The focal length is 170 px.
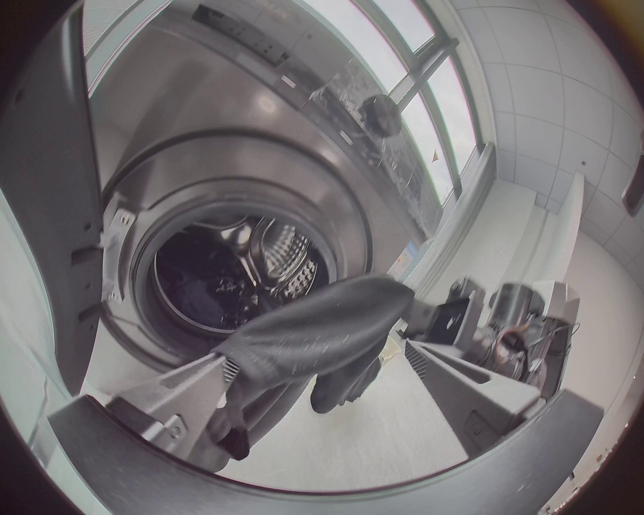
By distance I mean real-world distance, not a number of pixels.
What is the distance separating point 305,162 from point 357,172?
70mm

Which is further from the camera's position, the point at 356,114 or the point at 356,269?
the point at 356,269

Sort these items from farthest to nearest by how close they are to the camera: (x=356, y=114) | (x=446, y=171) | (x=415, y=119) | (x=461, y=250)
(x=461, y=250)
(x=446, y=171)
(x=415, y=119)
(x=356, y=114)

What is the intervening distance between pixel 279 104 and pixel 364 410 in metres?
1.173

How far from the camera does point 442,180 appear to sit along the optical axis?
1635mm

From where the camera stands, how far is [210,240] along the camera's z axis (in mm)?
437

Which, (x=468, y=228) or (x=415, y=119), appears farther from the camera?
(x=468, y=228)

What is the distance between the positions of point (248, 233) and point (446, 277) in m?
2.511

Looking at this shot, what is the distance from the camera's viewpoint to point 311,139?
6.72 inches

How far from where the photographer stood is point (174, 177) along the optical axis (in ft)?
0.444

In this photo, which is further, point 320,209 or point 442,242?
point 442,242

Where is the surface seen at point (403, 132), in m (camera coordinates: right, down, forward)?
(0.124, -0.189, 0.216)

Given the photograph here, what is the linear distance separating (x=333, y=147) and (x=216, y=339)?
1.356 feet

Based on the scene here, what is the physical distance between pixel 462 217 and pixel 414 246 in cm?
204.4

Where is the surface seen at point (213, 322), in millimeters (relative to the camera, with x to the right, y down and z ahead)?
(-246, 149, 346)

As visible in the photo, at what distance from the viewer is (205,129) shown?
124mm

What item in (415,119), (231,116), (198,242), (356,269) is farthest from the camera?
(415,119)

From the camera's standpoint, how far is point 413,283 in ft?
6.276

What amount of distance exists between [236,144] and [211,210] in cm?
7.5

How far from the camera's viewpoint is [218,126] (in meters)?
0.127

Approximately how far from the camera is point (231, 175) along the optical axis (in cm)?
16.3

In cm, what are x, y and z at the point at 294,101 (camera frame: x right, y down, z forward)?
(-2.8, -16.0, 14.1)

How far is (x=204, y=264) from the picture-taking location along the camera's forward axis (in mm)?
492
